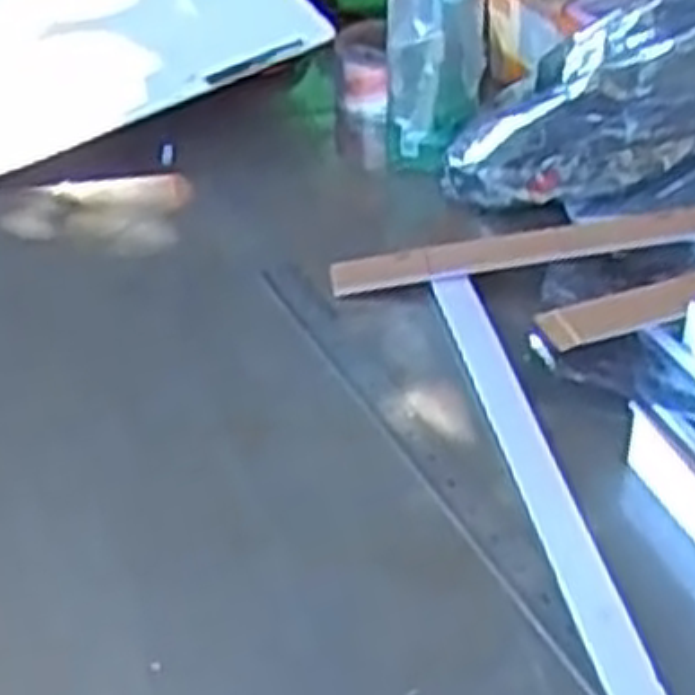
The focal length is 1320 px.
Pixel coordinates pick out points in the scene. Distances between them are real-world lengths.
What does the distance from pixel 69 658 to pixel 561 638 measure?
26.2 centimetres

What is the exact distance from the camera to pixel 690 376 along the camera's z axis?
86.6 cm

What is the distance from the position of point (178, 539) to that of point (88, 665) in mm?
99

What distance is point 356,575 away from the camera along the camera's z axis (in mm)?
743

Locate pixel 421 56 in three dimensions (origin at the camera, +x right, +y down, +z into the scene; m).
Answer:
(0.057, -0.224, 1.011)

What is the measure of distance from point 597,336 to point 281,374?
0.21m

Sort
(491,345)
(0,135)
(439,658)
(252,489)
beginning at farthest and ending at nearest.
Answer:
(0,135) → (491,345) → (252,489) → (439,658)

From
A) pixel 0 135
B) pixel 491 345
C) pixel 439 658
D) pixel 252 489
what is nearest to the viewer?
pixel 439 658

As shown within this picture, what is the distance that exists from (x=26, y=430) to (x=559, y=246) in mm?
399

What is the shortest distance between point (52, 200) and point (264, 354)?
261 millimetres

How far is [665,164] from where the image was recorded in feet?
3.36

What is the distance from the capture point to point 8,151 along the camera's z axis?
1.11m

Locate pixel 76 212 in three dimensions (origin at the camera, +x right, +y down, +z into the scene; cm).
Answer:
(-21.2, -10.6, 104.6)

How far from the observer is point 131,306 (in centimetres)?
96.6

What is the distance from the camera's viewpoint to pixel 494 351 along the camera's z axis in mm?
931

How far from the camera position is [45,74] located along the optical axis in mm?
1160

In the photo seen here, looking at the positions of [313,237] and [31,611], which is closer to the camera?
[31,611]

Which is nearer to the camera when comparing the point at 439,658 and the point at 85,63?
the point at 439,658

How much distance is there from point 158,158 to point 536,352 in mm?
406

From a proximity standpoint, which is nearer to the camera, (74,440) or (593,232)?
(74,440)

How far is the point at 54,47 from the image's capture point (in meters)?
1.18

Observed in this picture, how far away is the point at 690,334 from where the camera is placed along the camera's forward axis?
2.856ft

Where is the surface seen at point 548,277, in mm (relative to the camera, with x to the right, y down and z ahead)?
(146, -51, 949)
